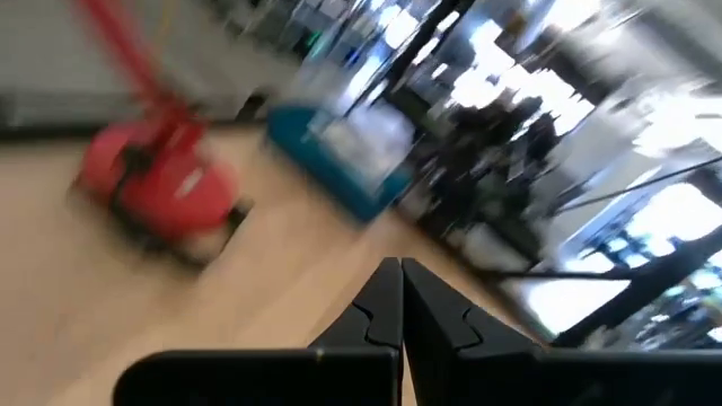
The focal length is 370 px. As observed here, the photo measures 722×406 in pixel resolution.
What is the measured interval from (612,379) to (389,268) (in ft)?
0.21

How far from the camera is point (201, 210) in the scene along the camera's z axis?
37.7 centimetres

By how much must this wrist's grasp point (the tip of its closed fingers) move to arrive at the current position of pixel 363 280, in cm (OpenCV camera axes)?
(-1.1, 8.4, 40.2)

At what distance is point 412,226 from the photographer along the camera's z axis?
2.530 ft

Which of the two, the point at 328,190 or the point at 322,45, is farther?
the point at 322,45

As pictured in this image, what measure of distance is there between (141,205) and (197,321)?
11.9cm

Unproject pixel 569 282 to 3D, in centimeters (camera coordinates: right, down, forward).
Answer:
(41.2, 15.3, 73.0)

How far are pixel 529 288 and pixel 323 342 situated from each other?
838mm

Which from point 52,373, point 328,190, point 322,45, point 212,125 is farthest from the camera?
point 322,45

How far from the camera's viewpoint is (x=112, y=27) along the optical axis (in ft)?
0.77

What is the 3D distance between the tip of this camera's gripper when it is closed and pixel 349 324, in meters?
0.04

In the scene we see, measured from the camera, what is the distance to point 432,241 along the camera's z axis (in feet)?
2.53

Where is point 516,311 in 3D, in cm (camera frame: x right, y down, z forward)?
(31.7, 21.9, 75.9)

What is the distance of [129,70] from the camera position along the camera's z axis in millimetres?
270

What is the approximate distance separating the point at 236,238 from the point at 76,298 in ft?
0.55

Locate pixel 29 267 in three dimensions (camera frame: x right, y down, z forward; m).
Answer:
(-0.241, 0.044, 0.260)

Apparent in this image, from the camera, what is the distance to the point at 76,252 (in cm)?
28.9

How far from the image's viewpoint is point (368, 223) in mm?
647

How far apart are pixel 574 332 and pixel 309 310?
59.8cm

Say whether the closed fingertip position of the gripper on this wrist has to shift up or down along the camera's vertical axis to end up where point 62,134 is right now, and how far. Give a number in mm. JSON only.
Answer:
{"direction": "up", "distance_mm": 91}

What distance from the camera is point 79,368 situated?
236 mm

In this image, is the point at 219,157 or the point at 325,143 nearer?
the point at 219,157

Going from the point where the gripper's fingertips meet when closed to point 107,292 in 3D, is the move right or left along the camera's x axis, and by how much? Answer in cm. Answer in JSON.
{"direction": "left", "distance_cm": 21.0}

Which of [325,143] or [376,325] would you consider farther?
[325,143]

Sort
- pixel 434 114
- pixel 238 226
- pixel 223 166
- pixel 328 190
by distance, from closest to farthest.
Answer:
pixel 238 226 → pixel 223 166 → pixel 328 190 → pixel 434 114

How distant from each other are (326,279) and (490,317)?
40.6 cm

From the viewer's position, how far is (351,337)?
0.202ft
